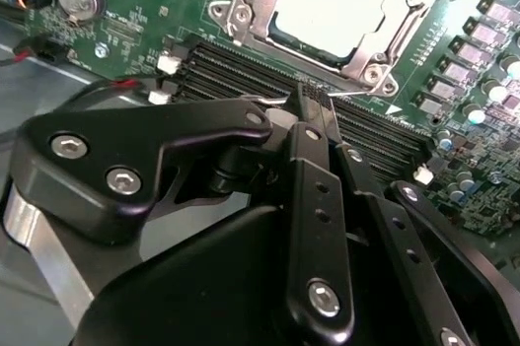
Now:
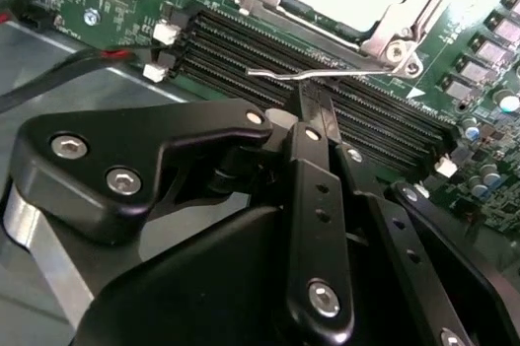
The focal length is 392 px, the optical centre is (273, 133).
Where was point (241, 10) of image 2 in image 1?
[234, 41]
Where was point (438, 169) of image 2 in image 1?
[417, 177]
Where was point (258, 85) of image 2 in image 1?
hidden
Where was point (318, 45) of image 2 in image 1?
[304, 70]
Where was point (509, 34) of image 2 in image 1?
[470, 56]
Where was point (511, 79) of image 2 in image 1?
[477, 94]
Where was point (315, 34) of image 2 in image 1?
[300, 60]
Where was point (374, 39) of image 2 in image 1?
[353, 64]
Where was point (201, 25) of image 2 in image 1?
[200, 55]
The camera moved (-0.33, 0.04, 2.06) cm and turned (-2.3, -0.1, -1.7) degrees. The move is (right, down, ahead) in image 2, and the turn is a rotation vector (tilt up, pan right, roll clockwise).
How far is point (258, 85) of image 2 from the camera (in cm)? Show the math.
Same point in image 1: hidden, so can't triangulate
Estimated depth: about 19.3 cm
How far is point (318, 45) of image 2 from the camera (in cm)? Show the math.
Same point in image 1: (304, 70)
Lens distortion: small
With the camera's turn undone = (304, 70) rotated by (2.3, 0.1, 1.7) degrees = (307, 55)
Disparity in x = 307 - 318 = -11 px
Pixels from centre = 307 - 273 = 34 px
Depth = (focal length * move right - pixels from centre * move ahead) / disparity = (392 * (-0.33) - 34 * 2.06) / (-11) = (-129.36 - 70.04) / (-11) = -199.4 / (-11) = 18.1 cm
